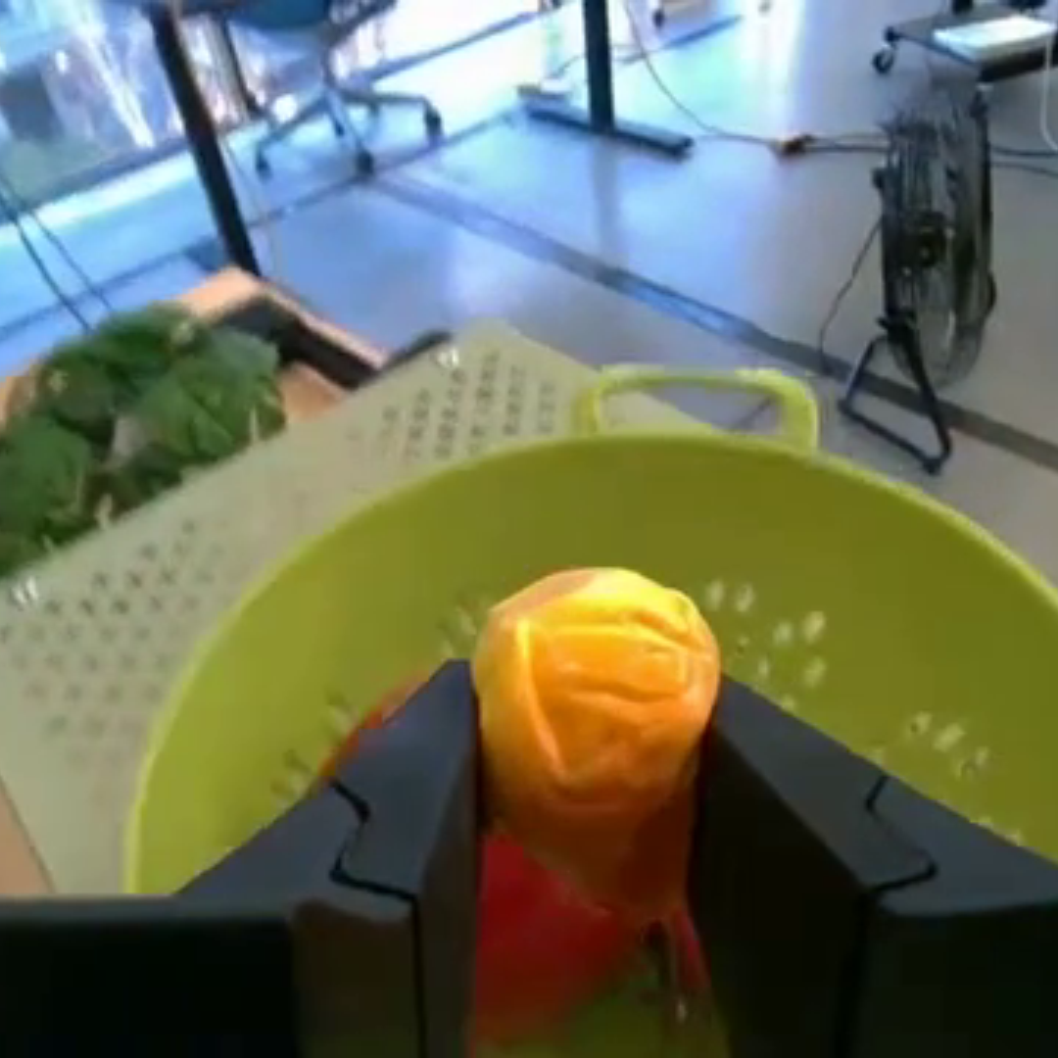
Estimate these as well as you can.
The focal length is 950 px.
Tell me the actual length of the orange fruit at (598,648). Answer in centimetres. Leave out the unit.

2.9

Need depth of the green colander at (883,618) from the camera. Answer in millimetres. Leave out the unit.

182

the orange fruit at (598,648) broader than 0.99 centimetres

yes

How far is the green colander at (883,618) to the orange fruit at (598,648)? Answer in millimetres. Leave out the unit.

114

